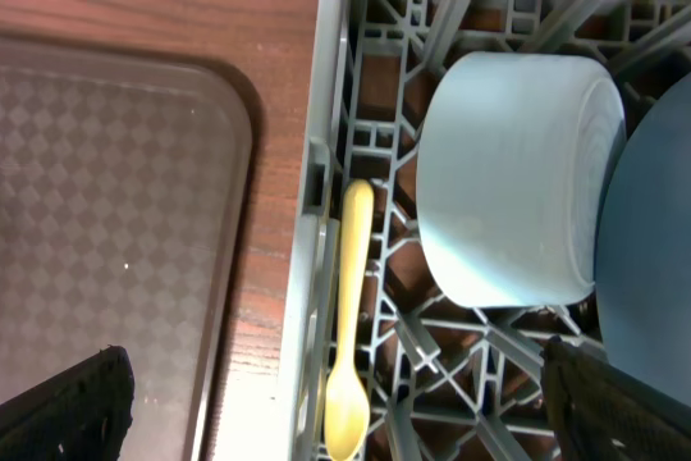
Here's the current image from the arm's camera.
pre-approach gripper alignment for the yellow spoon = right: 0.009 meters / down: 0.119 meters
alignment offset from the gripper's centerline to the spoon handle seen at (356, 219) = right: 0.015 meters / down: 0.023 meters
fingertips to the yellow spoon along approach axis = 0.103 meters
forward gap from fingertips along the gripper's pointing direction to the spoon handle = 0.146 meters
